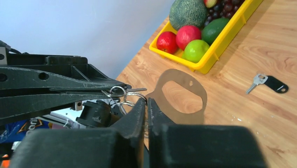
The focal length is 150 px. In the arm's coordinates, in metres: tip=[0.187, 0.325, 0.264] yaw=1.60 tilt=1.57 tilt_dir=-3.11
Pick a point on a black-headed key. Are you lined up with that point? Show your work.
Black-headed key: pixel (269, 83)
Going straight down, the gripper lands at: (220, 154)
Error right in the image ~ 0.133 m
Error up in the image ~ 0.114 m
Image right, in the arm's axes = (cos(yaw), sin(yaw)) = (cos(1.60), sin(1.60)) = (-0.029, 1.000)
Image up, in the arm's axes = (-sin(yaw), cos(yaw)) = (-1.000, -0.029)
Move = error right * image right + error up * image up = 0.133 * (-0.029, 1.000) + 0.114 * (-1.000, -0.029) = (-0.118, 0.130) m
New position = tip + move = (0.187, 0.325) + (-0.118, 0.130) = (0.069, 0.455) m
Distance to move = sqrt((-0.118)**2 + 0.130**2) = 0.176 m
Lined up (within 0.02 m)? 0.176 >= 0.02, so no
